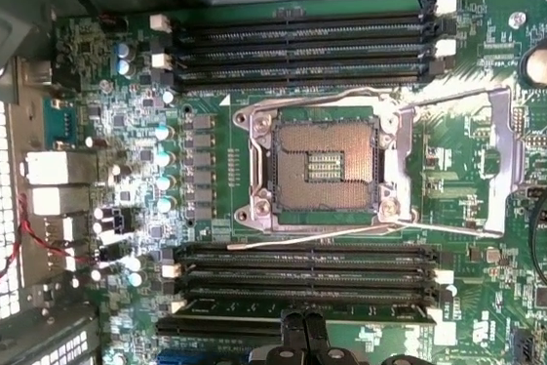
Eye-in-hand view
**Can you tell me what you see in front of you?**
I'm looking down at a green computer motherboard with an open processor socket in the middle. Long dark memory slots run above and below the socket, and ports line the left side. My dark gripper shows at the bottom edge.

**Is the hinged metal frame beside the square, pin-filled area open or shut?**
The metal frame is swung open.

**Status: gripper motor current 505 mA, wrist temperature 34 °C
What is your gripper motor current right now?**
505 mA

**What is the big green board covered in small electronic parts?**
A computer motherboard

**I'm wondering whether the empty processor socket near (324,169) is less wide than 0.032 m.**
no

